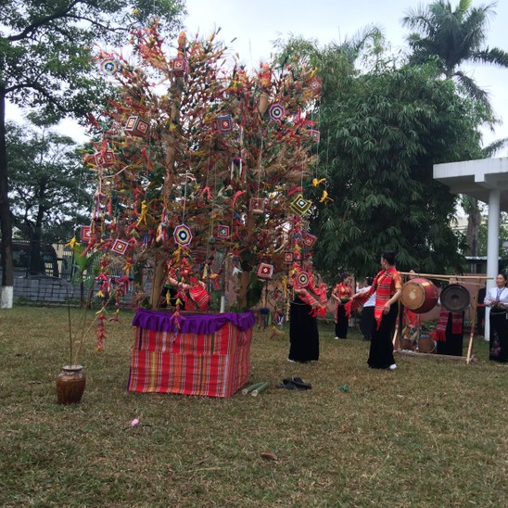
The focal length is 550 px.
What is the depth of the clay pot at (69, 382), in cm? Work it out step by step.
Opposite edges: (70, 365), (70, 404)
True span ≈ 34.6 cm
Apparent span = 404 − 365 = 39 px
Distance from the camera = focal length × true span ÷ apparent span = 550 × 34.6 ÷ 39 = 487.9 cm
